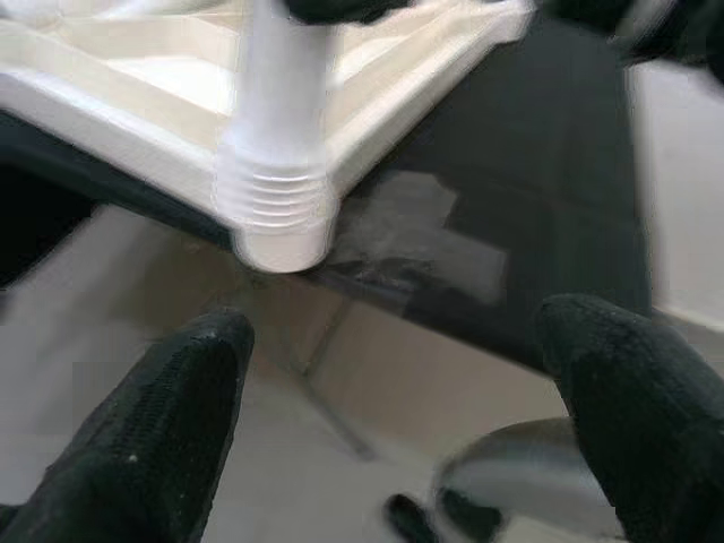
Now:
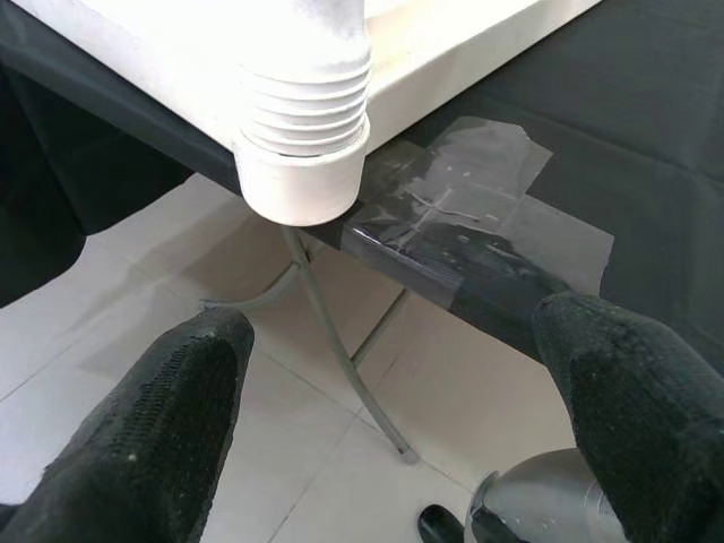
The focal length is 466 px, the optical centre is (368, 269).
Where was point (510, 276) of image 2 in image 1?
[441, 290]
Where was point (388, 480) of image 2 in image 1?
[351, 478]
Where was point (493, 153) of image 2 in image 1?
[416, 198]
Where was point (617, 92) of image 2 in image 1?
[497, 139]
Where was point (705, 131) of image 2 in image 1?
[559, 165]
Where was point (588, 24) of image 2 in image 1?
[470, 82]
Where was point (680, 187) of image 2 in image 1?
[546, 210]
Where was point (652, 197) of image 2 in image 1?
[528, 220]
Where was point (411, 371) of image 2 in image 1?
[357, 377]
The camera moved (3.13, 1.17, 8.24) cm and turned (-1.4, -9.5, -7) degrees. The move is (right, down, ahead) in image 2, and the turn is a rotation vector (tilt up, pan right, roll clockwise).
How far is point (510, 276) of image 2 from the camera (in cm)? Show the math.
Match in image 1: (441, 290)
Lens distortion: small
Without the rotation = (441, 290) rotated by (1.4, 9.5, 7) degrees = (520, 293)
Disparity in y = 293 − 276 = 17 px
Pixels from centre = 293 − 269 = 24 px
Depth = (focal length × move down − pixels from centre × move ahead) / disparity = (466 × 1.17 − 24 × 8.24) / 17 = (545.22 − 197.76) / 17 = 347.46 / 17 = 20.4 cm
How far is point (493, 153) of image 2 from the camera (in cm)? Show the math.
Match in image 1: (416, 198)
Lens distortion: small
Without the rotation = (416, 198) rotated by (1.4, 9.5, 7) degrees = (506, 195)
Disparity in y = 195 − 153 = 42 px
Pixels from centre = 195 − 269 = -74 px
Depth = (focal length × move down − pixels from centre × move ahead) / disparity = (466 × 1.17 − (-74) × 8.24) / 42 = (545.22 − (-609.76)) / 42 = 1154.98 / 42 = 27.5 cm
